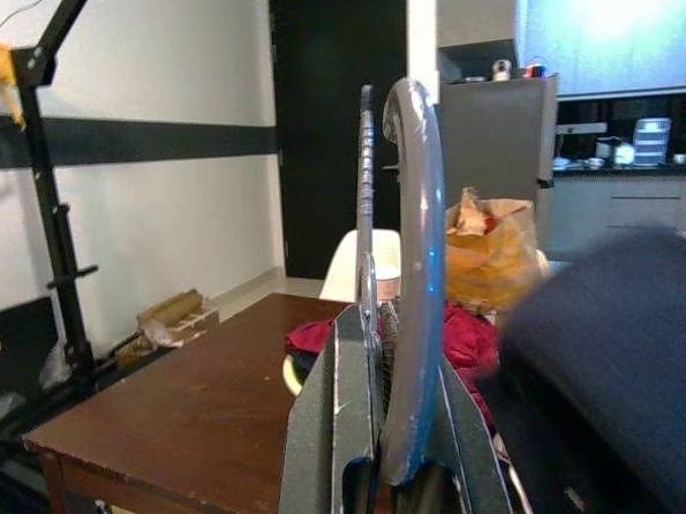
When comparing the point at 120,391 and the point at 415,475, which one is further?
the point at 120,391

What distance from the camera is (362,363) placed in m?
0.083

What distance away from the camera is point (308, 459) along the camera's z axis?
0.224ft

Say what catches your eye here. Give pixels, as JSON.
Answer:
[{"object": "black stand", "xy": [54, 210]}]

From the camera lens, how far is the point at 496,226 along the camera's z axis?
0.781 meters

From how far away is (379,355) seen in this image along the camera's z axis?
9.0cm

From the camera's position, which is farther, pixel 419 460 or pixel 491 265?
pixel 491 265

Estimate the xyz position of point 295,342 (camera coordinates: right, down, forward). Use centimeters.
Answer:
(-7.1, 13.0, 71.2)

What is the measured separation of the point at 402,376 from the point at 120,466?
0.620 m

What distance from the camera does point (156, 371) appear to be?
2.601ft

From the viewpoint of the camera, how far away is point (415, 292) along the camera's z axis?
0.062 meters

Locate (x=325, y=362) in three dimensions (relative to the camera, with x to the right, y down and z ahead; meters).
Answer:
(-0.003, 0.019, 0.085)

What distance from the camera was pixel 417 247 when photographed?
6.2 cm

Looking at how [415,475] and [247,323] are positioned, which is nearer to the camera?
[415,475]

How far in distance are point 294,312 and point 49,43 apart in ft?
4.148

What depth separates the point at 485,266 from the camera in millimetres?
777
